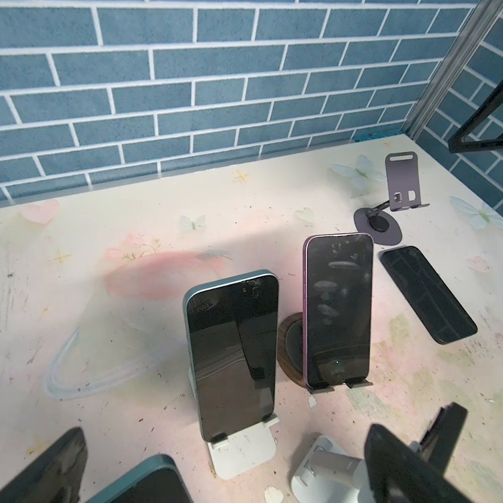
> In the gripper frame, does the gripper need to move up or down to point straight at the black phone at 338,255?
down
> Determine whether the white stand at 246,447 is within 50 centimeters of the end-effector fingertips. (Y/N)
Y
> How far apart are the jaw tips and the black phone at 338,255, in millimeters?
212 millimeters
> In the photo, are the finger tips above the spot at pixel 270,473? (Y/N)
Y
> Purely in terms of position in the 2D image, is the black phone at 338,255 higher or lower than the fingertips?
higher
